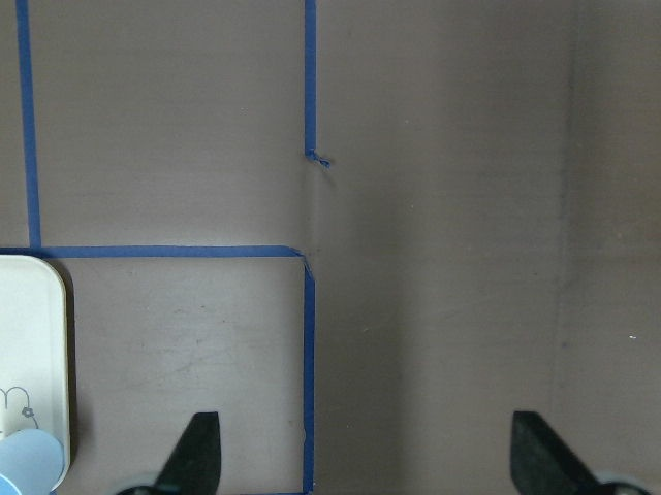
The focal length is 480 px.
1. In three-dimensional space, how far apart are point <19, 80> and point <522, 174>? No need to be exact. Tell me briefly.
My estimate is 45 centimetres.
2. Tell me the distance from the viewpoint to point <522, 174>. No need to be exact. Tell me briefly.
Close to 44 centimetres.
3. Under 80 centimetres from the camera, point <599, 322>? True or false?
true
4. Let me know the depth of point <82, 239>. No need to be exact. Tell me briefly.
42 centimetres.
